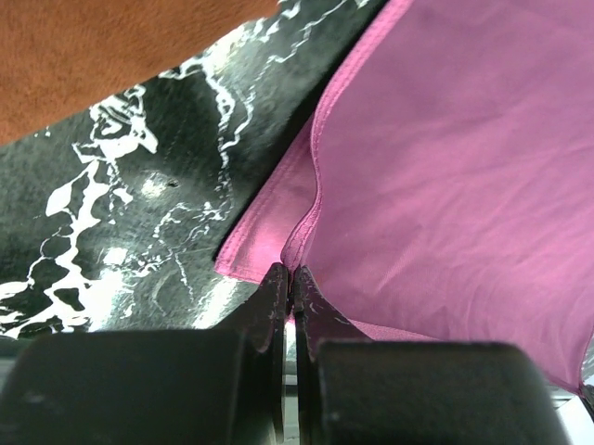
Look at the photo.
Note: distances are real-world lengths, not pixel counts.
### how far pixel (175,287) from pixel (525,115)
21.4 cm.

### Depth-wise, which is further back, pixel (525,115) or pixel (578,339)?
Pixel (578,339).

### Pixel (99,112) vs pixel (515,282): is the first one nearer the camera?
Yes.

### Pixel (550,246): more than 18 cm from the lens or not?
Yes.

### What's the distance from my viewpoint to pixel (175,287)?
18.6 cm.

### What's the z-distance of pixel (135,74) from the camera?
10.5 cm.

